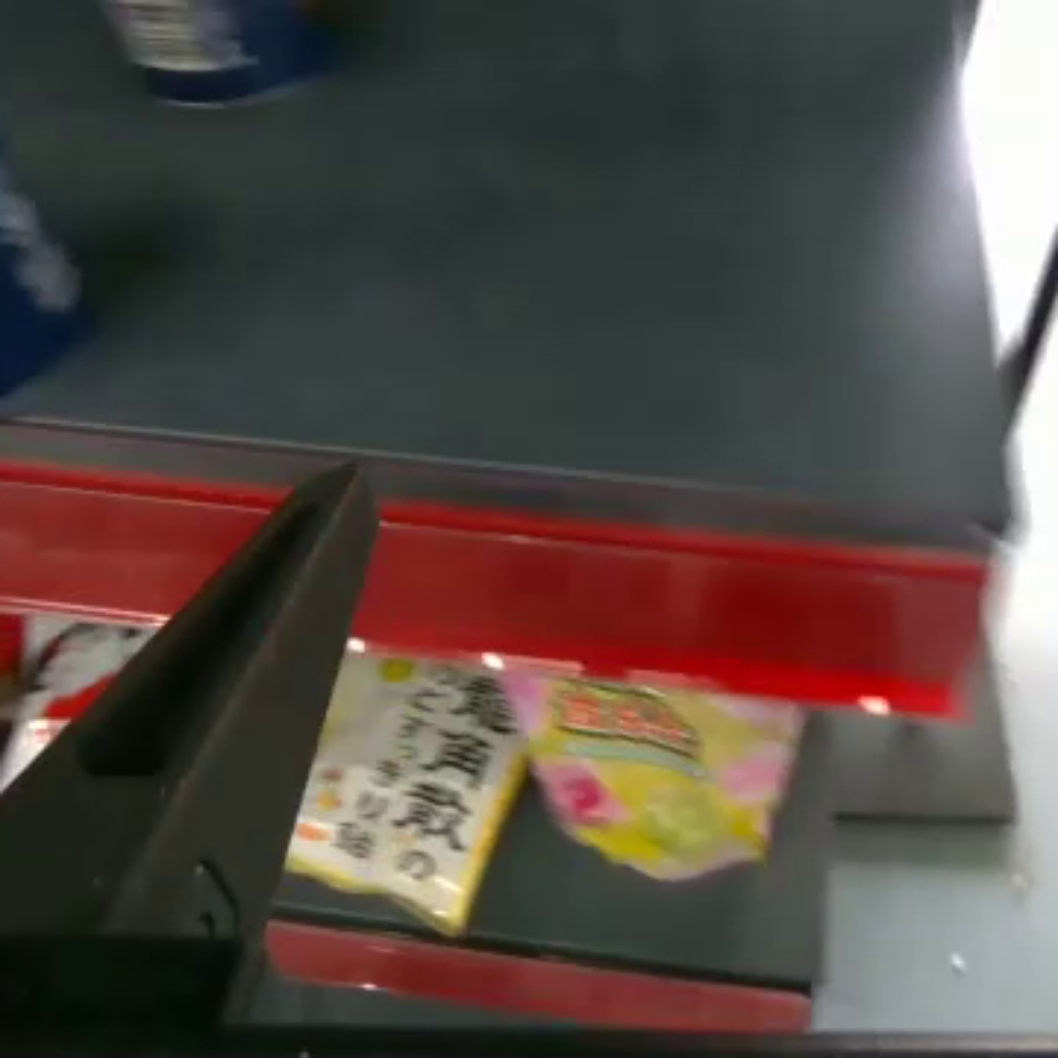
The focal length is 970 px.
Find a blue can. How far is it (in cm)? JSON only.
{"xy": [221, 54], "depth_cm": 29.3}
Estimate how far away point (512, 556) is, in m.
0.20
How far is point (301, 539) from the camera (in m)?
0.11
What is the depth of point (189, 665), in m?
0.09
